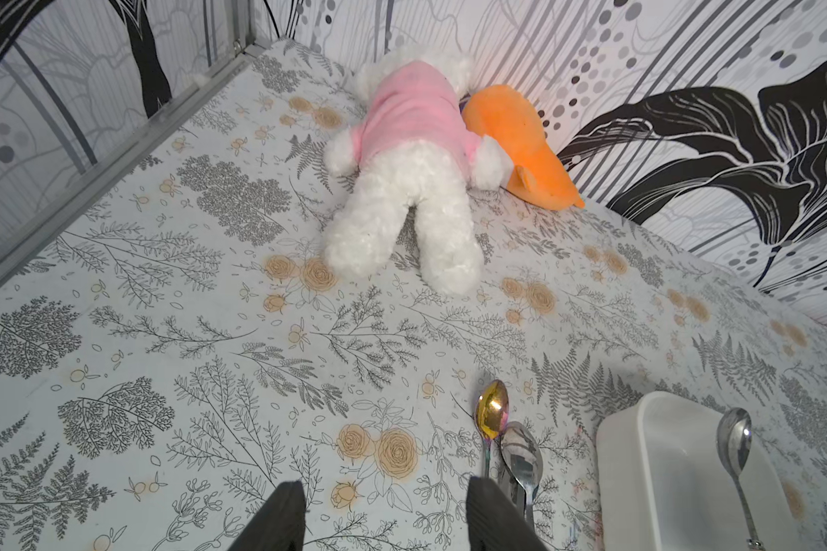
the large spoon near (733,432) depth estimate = 28.2 centimeters
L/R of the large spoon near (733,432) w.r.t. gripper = right
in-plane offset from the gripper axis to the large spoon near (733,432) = 29.5 centimeters right; 13.1 centimeters down
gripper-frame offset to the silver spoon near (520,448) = 13.1 centimeters right; 17.1 centimeters down; 16.3 centimeters forward
